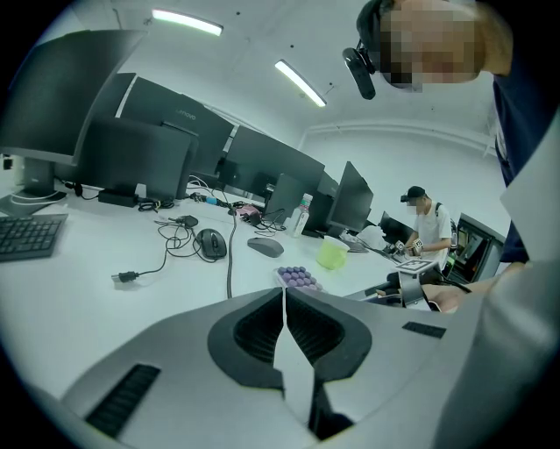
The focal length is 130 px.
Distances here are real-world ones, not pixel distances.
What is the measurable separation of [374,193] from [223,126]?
2.44 m

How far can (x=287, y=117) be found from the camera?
273.1 cm

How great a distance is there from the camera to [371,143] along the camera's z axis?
2.08m

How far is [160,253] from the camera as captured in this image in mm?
189

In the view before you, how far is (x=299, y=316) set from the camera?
85mm

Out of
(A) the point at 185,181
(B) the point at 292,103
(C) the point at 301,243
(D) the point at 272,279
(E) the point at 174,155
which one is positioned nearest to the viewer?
(D) the point at 272,279

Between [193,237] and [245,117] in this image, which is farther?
[245,117]

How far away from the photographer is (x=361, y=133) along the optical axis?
2223 mm

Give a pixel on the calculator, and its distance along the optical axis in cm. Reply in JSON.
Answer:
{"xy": [296, 277], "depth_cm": 24.9}

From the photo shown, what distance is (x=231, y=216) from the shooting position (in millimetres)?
497

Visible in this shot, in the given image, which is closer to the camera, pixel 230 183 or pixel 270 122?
pixel 230 183

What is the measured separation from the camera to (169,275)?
15.9 cm

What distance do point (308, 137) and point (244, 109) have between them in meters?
1.84

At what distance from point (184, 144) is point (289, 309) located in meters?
0.51

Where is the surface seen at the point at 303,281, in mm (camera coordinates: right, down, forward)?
(46, 111, 242)

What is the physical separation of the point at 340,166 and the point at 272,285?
297.1 cm

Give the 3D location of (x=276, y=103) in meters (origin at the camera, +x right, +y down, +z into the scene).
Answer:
(-0.088, -2.836, 2.455)

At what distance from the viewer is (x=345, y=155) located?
2.47 m
